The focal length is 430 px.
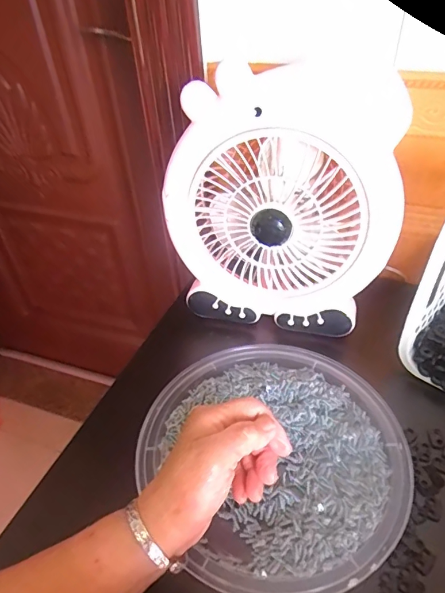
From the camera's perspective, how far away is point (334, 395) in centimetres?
43.2

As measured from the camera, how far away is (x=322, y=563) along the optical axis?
12.68 inches

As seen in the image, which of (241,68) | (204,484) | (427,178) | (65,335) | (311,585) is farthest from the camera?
(65,335)

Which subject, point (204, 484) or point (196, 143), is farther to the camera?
point (196, 143)

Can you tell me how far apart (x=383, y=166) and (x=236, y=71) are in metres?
0.16

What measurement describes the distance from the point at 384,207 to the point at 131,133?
1.833 ft

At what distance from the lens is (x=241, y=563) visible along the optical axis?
0.33 meters

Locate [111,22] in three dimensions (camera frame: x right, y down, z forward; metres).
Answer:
(-0.170, -0.421, 0.663)

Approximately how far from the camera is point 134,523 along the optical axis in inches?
11.07

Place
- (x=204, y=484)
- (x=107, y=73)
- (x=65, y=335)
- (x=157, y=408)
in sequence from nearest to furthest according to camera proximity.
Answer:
(x=204, y=484) < (x=157, y=408) < (x=107, y=73) < (x=65, y=335)

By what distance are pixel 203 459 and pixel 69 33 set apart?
0.72m

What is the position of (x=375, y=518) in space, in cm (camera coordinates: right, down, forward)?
(12.1, 17.6, 34.1)

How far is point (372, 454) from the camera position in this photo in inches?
15.11

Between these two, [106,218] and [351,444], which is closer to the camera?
[351,444]

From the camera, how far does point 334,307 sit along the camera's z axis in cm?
48.0

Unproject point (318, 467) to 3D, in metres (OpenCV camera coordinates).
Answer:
(0.085, 0.152, 0.383)

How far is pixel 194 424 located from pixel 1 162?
812mm

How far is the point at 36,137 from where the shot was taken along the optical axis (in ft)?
2.77

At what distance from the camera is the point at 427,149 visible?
45.7cm

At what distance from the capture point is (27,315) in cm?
124.4

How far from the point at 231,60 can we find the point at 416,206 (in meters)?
0.26

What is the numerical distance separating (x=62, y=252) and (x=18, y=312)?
0.963 feet
